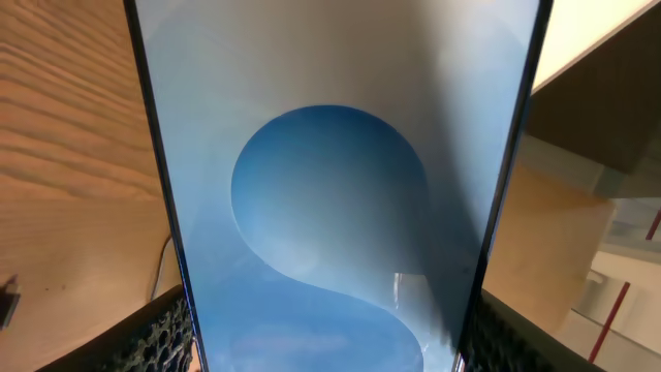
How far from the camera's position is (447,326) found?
87mm

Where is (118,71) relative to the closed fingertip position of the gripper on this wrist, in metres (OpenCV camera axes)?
(-0.162, -0.121, 0.157)

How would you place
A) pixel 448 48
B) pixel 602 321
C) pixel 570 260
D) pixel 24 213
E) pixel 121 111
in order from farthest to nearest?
pixel 602 321, pixel 570 260, pixel 121 111, pixel 24 213, pixel 448 48

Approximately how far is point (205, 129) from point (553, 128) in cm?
94.9

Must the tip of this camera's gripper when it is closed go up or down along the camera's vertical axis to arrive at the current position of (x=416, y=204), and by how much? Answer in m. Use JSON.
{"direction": "up", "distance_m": 0.030}

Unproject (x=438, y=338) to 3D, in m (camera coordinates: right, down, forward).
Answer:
(0.028, 0.040, 0.088)

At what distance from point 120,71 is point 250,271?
0.813 feet

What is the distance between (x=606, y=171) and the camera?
85.1cm

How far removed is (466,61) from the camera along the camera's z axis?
0.209 ft

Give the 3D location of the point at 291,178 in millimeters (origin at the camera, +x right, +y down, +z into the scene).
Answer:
(-9, -2, 74)

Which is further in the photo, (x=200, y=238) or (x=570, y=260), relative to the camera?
(x=570, y=260)

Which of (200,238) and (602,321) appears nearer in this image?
(200,238)

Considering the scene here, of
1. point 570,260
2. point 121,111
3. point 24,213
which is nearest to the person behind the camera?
point 24,213

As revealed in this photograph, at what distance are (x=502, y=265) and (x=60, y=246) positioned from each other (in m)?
0.91

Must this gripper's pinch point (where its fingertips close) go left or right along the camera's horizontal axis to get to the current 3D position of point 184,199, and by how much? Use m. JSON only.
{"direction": "left", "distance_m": 0.033}

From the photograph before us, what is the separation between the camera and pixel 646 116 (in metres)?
0.65

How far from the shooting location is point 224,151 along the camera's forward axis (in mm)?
72

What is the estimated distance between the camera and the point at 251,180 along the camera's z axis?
0.07 meters

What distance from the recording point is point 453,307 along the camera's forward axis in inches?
3.32

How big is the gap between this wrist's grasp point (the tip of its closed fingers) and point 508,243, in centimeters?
91.4

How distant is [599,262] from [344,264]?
3118mm

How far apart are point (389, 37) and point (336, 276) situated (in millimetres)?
55

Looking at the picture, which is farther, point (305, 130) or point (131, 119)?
point (131, 119)

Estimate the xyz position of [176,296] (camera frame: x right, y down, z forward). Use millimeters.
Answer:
(-39, 28, 84)

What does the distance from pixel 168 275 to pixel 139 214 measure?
0.15 metres

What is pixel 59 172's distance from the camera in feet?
0.80

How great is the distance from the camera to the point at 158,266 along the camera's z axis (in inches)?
16.95
